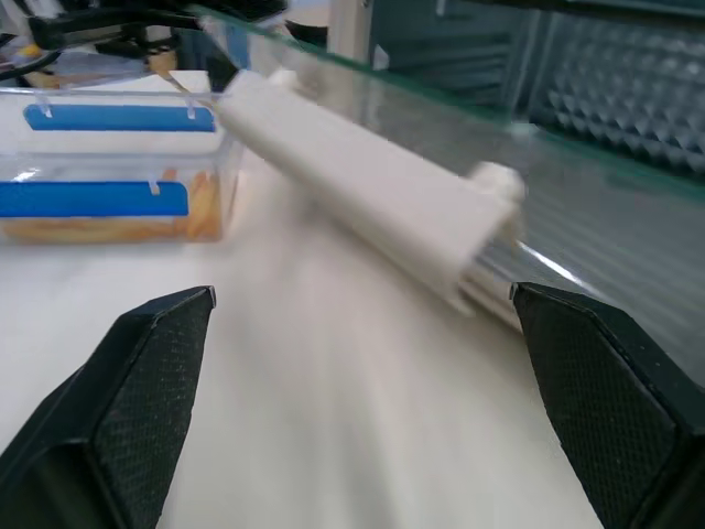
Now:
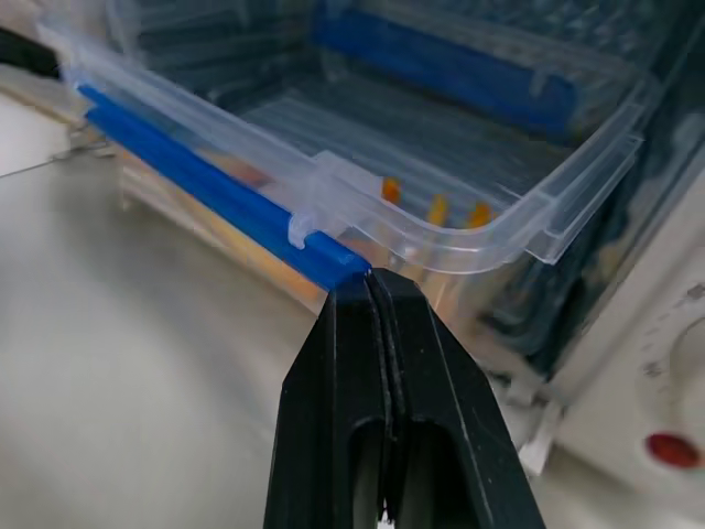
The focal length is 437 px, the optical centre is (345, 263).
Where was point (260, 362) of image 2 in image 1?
[449, 336]
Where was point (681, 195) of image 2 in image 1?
out of view
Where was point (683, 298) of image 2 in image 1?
out of view
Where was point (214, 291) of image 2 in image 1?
[410, 275]
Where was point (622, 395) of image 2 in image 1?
out of view
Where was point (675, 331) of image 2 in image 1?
out of view
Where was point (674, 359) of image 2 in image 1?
out of view
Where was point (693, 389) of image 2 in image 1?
out of view
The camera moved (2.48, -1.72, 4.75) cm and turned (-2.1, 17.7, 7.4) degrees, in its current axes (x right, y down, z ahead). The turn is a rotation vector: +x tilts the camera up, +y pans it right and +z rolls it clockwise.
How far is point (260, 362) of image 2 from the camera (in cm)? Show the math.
In image 1: (449, 336)
Lens distortion: small
With the camera's turn undone = (449, 336) rotated by (2.1, -17.7, -7.4) degrees = (319, 313)
Disparity in x = 319 - 260 = 59 px
Pixels from centre = 319 - 345 = -26 px
Depth = (focal length * move right - pixels from centre * move ahead) / disparity = (437 * 2.48 - (-26) * 4.75) / 59 = (1083.76 - (-123.5)) / 59 = 1207.26 / 59 = 20.5 cm
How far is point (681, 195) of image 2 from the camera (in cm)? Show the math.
In image 1: out of view, so can't triangulate
Estimated depth ~ 11.3 cm
